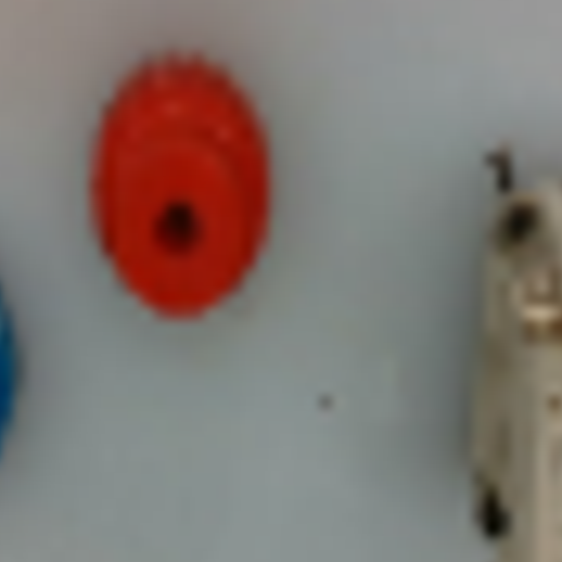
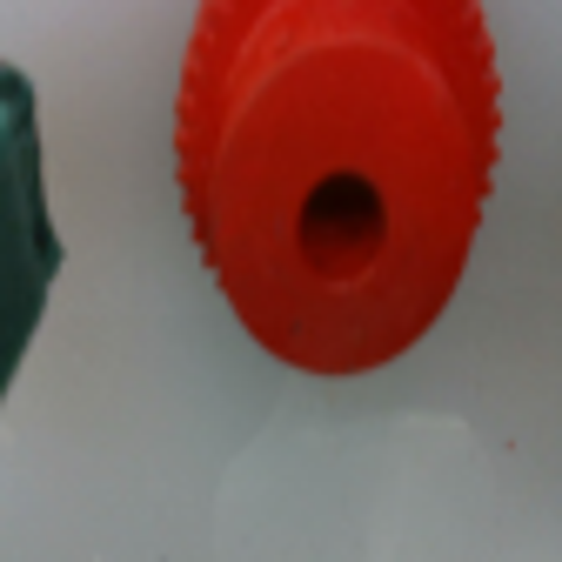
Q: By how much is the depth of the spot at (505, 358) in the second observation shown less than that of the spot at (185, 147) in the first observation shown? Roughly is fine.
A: 4 centimeters
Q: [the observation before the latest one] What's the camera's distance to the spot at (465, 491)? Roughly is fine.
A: 32 centimeters
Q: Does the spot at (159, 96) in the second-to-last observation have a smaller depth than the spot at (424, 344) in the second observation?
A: no
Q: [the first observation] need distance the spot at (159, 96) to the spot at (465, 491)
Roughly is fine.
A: 16 centimeters
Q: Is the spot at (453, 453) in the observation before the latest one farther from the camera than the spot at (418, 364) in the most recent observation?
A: yes
